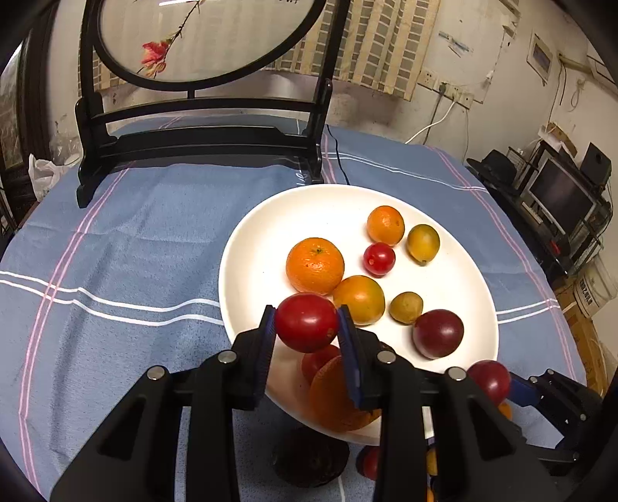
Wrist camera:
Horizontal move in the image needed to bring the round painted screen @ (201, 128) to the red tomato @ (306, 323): right.
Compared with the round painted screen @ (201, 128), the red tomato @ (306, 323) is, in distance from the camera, closer.
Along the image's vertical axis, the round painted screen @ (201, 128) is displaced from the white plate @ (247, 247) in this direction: up.
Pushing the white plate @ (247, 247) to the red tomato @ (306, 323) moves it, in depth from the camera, closer
